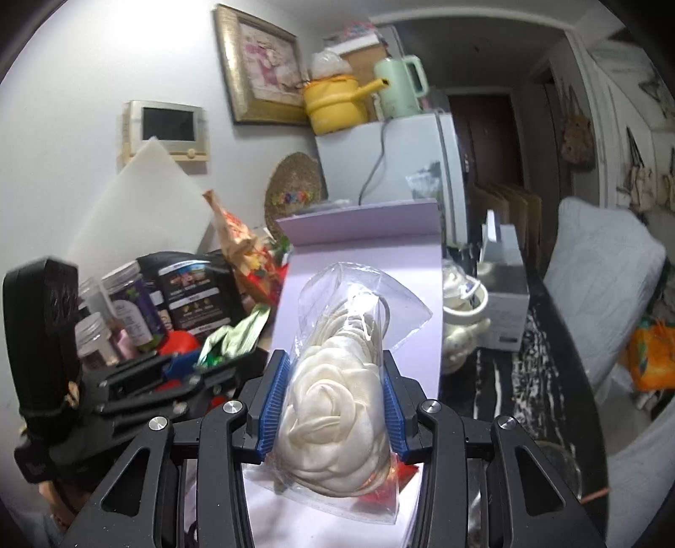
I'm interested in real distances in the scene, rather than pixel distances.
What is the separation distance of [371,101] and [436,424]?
3.647 feet

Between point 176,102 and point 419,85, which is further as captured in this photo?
point 419,85

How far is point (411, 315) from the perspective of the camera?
15.3cm

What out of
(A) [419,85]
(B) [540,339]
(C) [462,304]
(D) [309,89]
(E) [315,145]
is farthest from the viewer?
(E) [315,145]

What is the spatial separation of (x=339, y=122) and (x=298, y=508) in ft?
3.31

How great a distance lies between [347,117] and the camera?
30.38 inches

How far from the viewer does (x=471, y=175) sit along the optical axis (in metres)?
2.95

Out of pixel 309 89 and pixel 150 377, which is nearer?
pixel 150 377

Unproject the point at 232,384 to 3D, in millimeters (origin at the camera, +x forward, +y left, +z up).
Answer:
(136, 58, -56)

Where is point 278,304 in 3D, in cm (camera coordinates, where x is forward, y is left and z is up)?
(38.9, 8.1, -2.6)

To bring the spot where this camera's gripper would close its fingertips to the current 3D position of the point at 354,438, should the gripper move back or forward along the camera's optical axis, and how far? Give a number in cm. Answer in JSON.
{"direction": "back", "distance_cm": 4.9}

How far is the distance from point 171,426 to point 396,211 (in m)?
0.31

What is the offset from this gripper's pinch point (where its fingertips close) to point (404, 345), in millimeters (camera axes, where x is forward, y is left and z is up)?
(148, -80, -28)

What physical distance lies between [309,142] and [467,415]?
1.08 meters

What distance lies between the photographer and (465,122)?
2.63 meters

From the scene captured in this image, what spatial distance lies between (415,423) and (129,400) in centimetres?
13.4

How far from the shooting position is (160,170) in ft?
1.37

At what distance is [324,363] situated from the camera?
102 millimetres

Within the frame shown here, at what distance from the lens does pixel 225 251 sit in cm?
33.6

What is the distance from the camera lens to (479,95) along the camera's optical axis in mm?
2326

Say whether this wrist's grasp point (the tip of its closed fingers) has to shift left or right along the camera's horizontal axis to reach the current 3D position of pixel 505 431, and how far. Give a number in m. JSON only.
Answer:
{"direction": "right", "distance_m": 0.053}

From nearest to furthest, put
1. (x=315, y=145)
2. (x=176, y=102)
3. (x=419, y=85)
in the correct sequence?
(x=176, y=102), (x=419, y=85), (x=315, y=145)

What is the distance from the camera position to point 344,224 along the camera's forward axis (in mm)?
344

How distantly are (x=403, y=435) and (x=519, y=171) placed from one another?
388.5 cm

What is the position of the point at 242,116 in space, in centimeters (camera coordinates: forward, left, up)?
(58.9, 25.2, 48.7)

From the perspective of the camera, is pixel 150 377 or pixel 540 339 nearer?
pixel 150 377

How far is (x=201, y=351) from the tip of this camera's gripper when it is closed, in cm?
10.0
